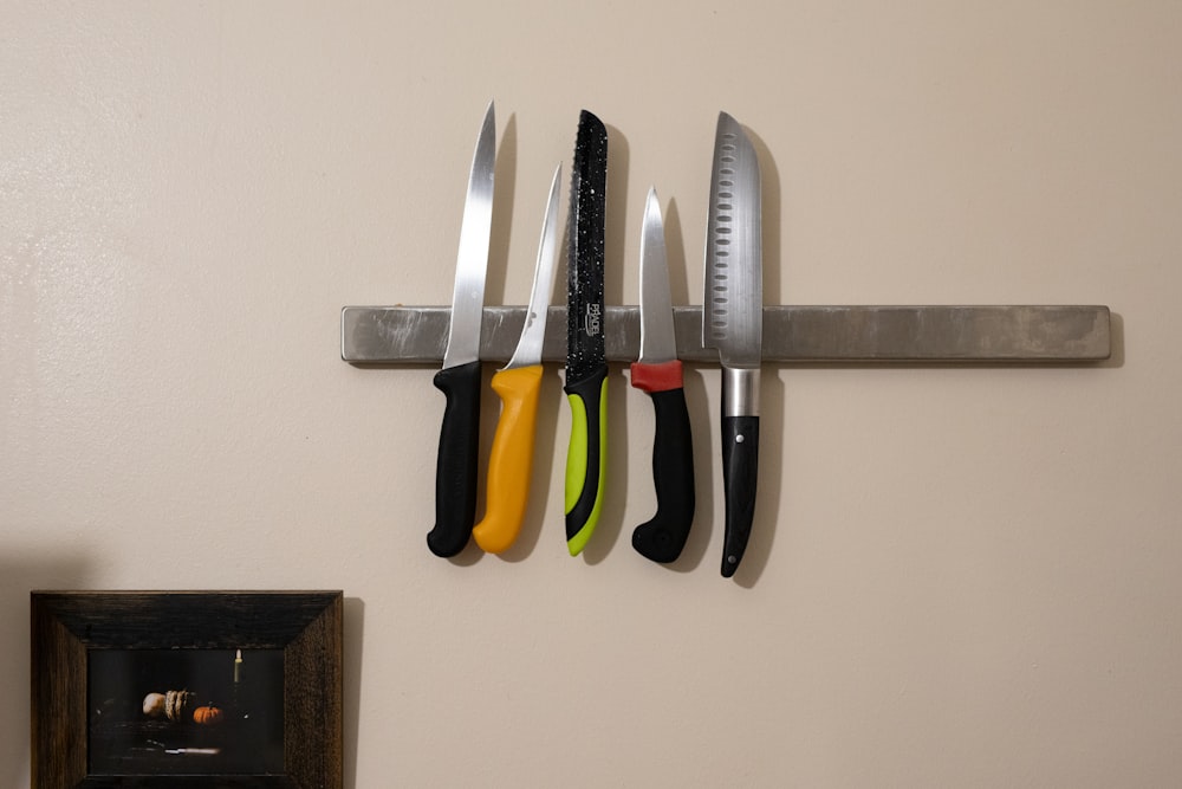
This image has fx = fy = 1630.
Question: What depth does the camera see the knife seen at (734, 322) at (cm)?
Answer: Looks like 107.5 centimetres.

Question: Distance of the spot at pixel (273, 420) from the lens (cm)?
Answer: 109.8 centimetres or so.

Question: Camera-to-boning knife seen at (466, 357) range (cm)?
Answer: It's about 107.2 centimetres away.

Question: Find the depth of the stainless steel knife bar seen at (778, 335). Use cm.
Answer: Maybe 108.1 centimetres.

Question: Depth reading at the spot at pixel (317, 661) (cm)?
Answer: It's about 107.5 centimetres away.

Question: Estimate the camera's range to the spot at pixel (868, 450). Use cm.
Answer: Estimated at 110.3 centimetres.

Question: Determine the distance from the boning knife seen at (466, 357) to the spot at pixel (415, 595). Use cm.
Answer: Close to 16.5 centimetres.

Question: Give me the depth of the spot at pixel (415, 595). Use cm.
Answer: Depth: 109.6 centimetres.

